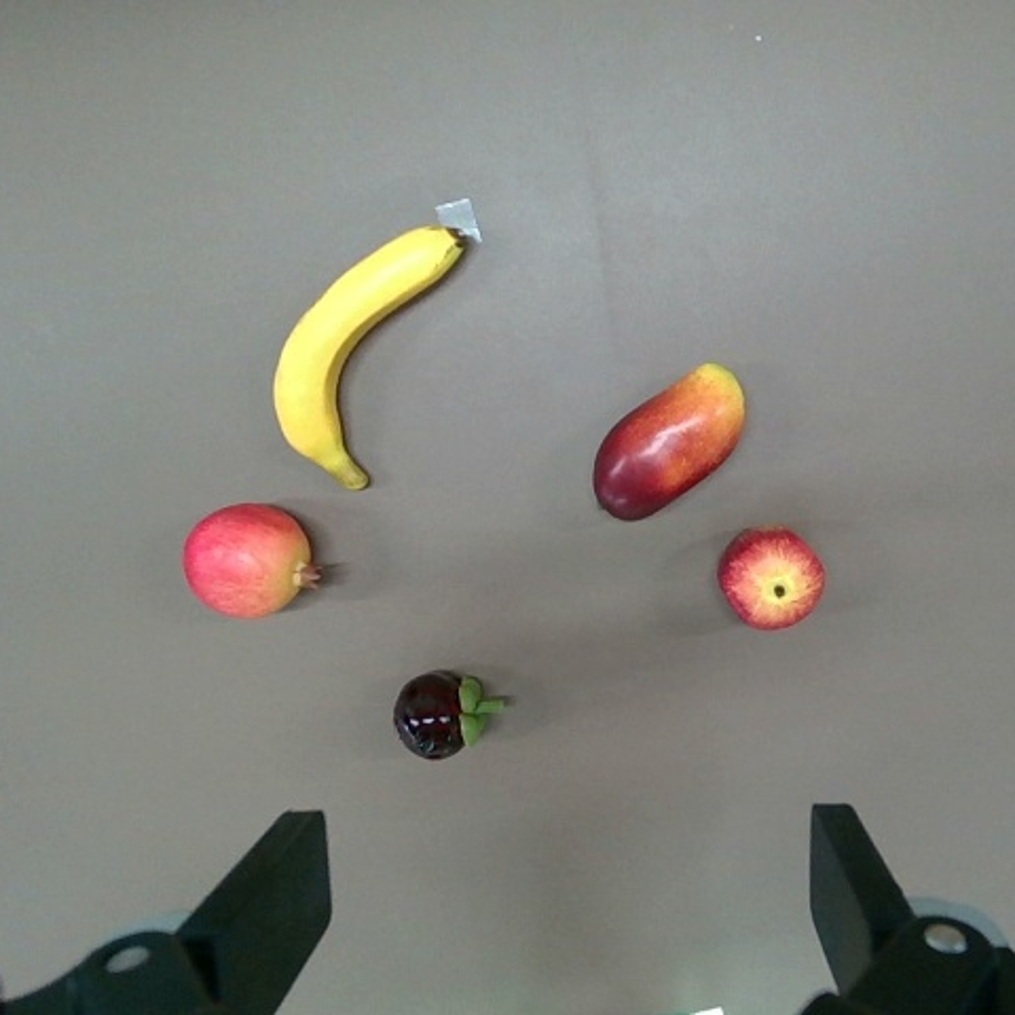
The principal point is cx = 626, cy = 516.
Query: What is the 3D position of the apple relative to the camera, given as x, y, z in cm with axes x right, y up, z backward?
Result: (9.3, -4.0, -53.6)
Query: Find the yellow banana in the camera frame (x right, y up, z backward) and report its coordinates in cm.
Result: (-18.4, 11.0, -54.1)
